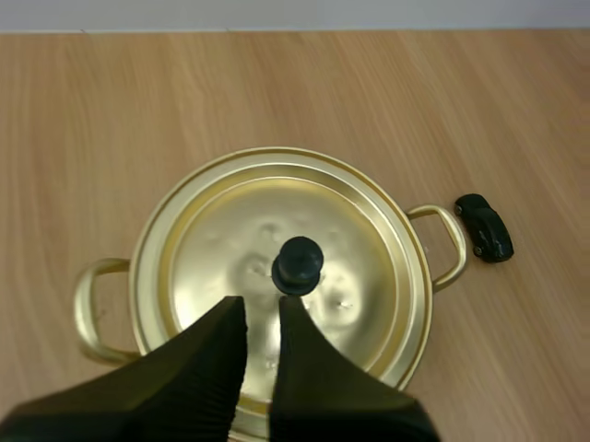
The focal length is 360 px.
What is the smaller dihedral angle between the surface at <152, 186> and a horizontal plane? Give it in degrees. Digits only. 0
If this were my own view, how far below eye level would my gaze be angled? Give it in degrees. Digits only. 63
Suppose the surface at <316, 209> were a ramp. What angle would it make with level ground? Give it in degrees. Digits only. 9
